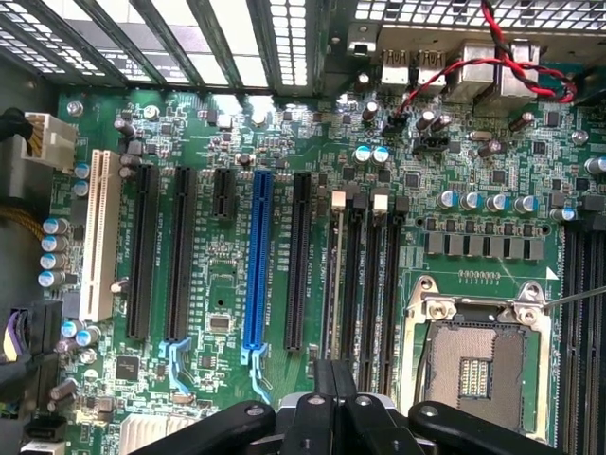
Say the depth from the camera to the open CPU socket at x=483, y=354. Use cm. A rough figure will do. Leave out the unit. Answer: 19
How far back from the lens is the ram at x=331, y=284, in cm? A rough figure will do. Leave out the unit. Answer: 20
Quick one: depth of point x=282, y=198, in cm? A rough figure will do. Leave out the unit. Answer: 20
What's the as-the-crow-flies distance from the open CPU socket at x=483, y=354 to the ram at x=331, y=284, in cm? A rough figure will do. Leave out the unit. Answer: 9
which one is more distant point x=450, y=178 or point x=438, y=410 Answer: point x=450, y=178
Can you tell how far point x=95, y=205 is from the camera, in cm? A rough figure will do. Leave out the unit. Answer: 18
